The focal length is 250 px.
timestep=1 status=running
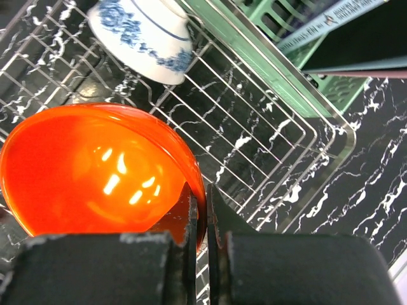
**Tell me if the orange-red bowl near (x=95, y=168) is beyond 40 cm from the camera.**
No

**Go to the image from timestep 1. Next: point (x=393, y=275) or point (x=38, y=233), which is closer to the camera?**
It looks like point (x=38, y=233) is nearer.

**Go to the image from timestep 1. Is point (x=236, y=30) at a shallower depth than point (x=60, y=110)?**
No

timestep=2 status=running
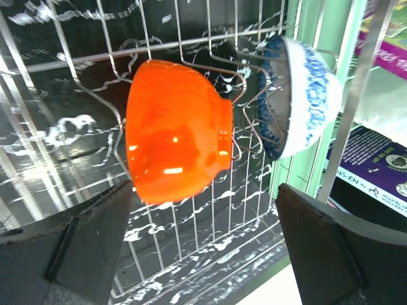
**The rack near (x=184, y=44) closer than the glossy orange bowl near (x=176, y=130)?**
No

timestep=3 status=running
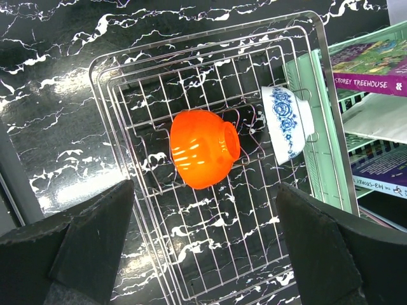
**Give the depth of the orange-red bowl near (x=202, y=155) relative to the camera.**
Roughly 30 cm from the viewpoint.

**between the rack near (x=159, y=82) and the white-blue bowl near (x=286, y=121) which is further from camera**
The rack sits farther back.

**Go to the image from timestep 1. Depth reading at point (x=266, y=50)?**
About 28 cm.

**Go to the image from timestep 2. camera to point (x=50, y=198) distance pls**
25 cm from the camera.

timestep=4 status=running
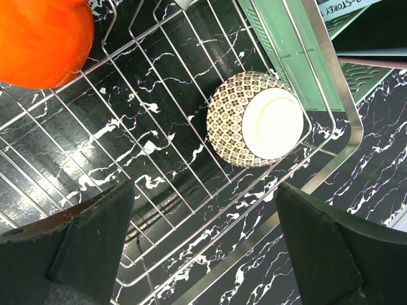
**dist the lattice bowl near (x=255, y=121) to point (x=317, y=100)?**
It's about 12 cm.

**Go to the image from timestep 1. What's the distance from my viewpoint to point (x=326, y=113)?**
Looks like 32 cm.

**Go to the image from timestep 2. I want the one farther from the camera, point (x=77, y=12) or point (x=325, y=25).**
Point (x=325, y=25) is the more distant one.

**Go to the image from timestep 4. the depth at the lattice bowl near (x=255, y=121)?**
It's 24 cm away.

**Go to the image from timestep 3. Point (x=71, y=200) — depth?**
That's 38 cm.

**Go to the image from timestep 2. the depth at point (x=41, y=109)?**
21 cm.

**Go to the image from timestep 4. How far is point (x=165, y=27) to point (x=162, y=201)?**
Somewhere around 21 cm.

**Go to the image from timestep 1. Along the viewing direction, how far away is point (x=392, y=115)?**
Roughly 42 cm.

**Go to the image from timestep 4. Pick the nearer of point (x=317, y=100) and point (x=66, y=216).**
Pretty sure it's point (x=66, y=216).

